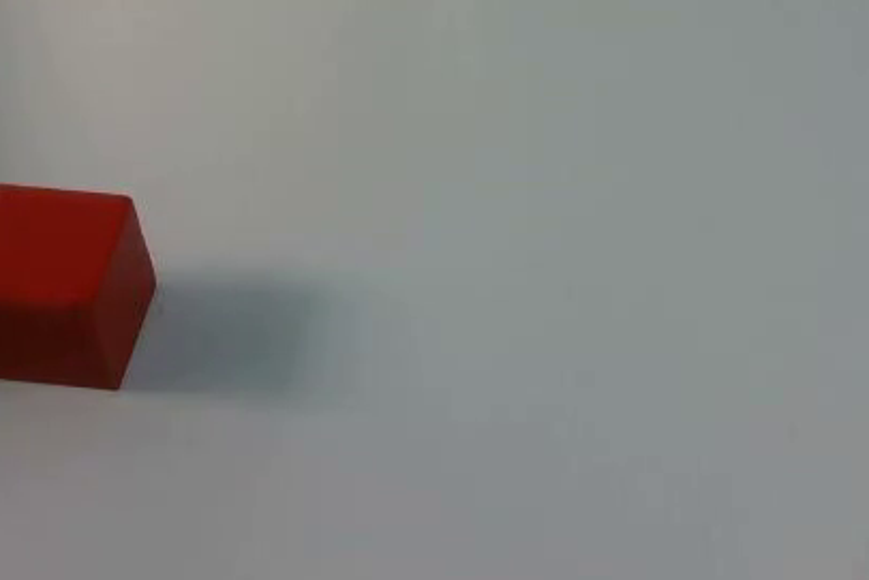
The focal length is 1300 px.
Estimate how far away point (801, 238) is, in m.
0.498
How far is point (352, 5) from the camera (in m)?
0.593
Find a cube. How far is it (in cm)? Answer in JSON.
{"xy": [50, 285], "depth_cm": 42.0}
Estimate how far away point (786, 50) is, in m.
0.568
